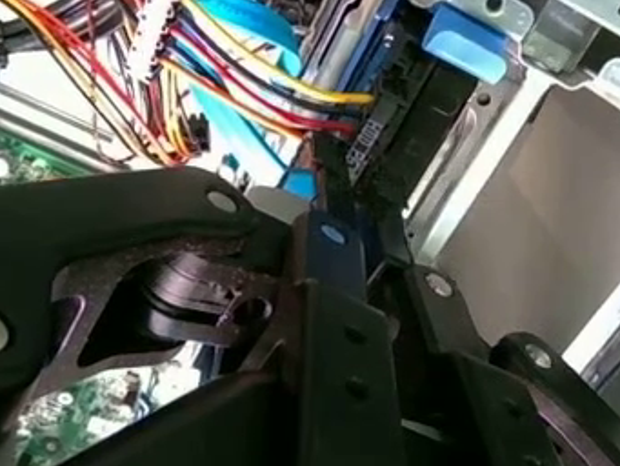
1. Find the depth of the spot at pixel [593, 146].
23.9 cm
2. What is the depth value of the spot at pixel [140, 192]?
10.3 cm
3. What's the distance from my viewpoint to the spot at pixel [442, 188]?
17.0 cm
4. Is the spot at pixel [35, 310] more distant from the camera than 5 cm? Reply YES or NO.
YES
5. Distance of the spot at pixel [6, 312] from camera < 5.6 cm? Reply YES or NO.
NO
